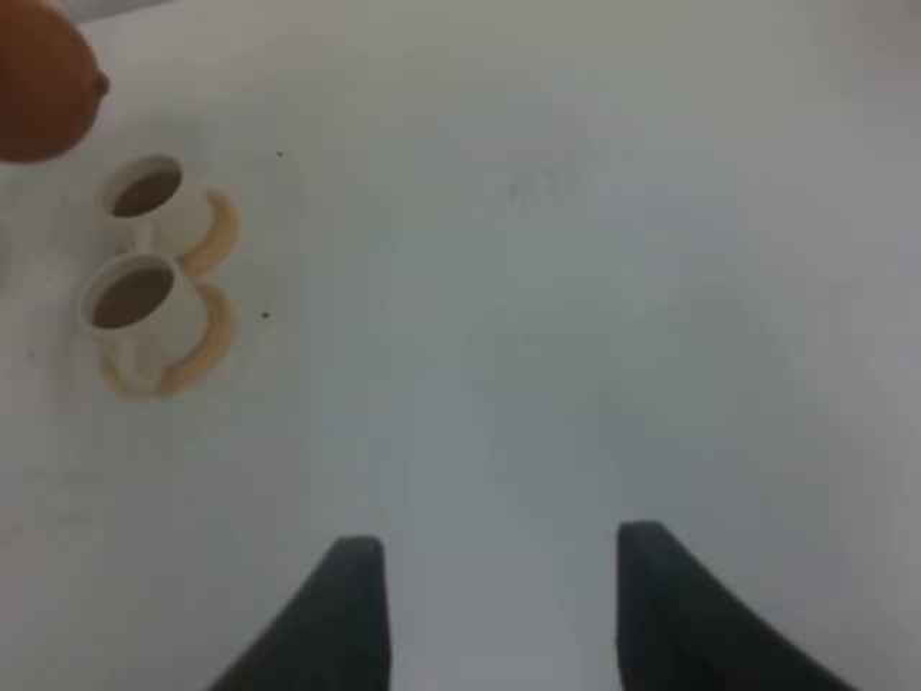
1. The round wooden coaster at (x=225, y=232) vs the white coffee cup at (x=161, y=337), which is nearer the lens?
white coffee cup
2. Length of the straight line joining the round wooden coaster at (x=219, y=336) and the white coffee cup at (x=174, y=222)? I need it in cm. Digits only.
7.1
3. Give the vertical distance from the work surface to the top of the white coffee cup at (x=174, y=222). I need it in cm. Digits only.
5.9
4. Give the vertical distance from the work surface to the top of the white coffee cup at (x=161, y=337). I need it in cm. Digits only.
5.2
